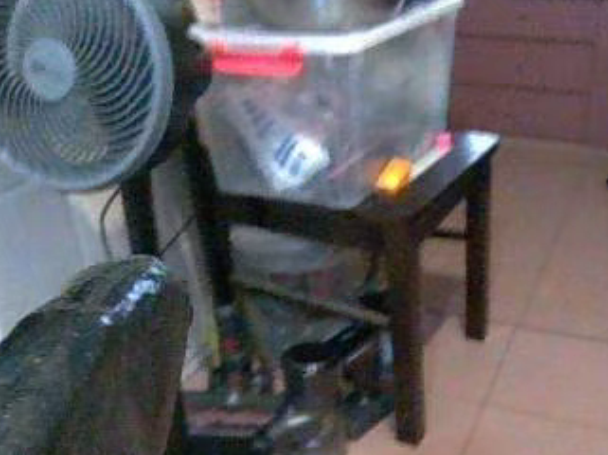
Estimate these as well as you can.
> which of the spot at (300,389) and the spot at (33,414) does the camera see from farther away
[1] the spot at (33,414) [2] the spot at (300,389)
2
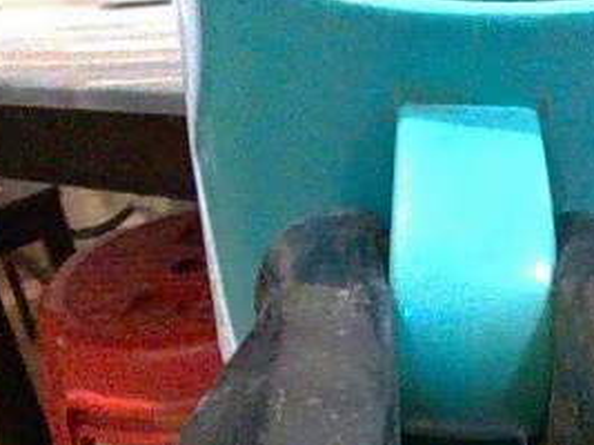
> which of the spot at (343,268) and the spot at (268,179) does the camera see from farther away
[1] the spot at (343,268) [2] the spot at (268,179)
2
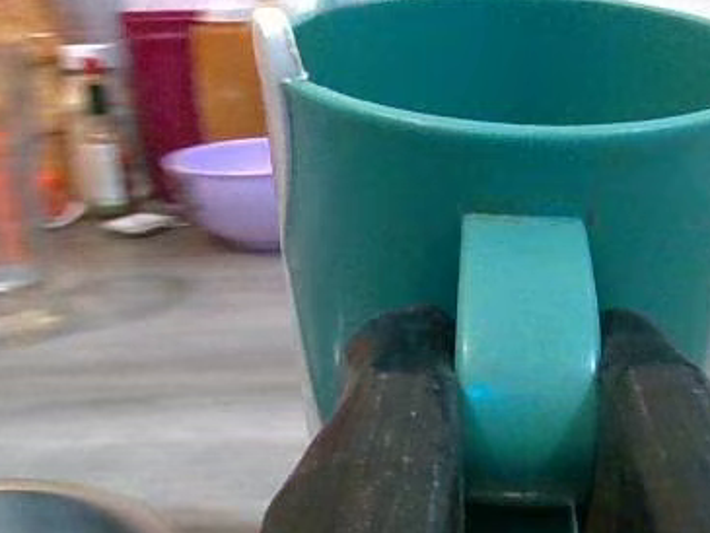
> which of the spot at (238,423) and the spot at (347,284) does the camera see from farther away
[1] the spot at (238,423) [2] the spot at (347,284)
1
